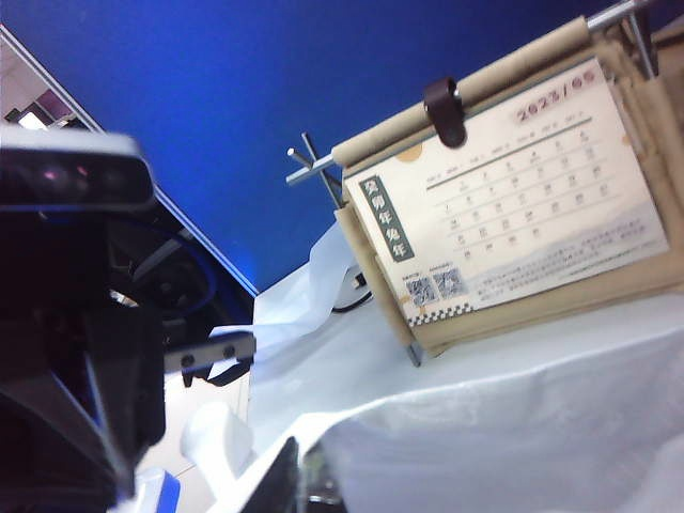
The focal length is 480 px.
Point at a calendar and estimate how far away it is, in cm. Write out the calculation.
Location: (540, 205)
Endpoints: (381, 266), (634, 152)
Apparent size = √((634 − 381)² + (266 − 152)²) = 277 px
Real size ≈ 16.0 cm
Distance = focal length × real size / apparent size = 480 × 16.0 / 277 = 27.7 cm
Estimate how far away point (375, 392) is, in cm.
35.4
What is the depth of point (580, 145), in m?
0.258
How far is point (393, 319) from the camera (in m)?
0.343
